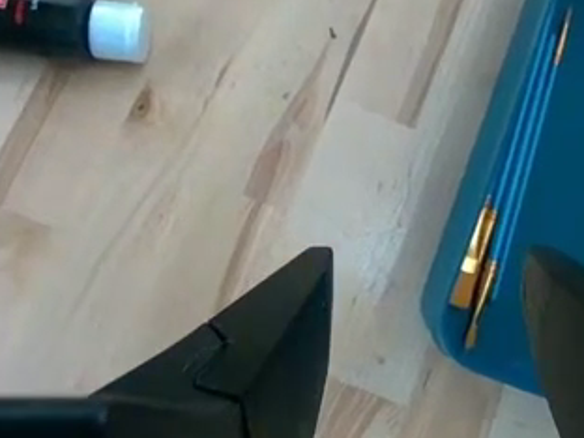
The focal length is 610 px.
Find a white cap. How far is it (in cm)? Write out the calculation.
Position in the image: (116, 17)
Endpoints: (118, 2), (118, 60)
Apparent size = 60 - 2 = 58 px
Actual size ≈ 2.6 cm
Depth = focal length × actual size / apparent size = 610 × 2.6 / 58 = 27.3 cm
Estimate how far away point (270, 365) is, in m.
0.07
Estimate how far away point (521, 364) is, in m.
0.30
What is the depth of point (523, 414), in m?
0.30
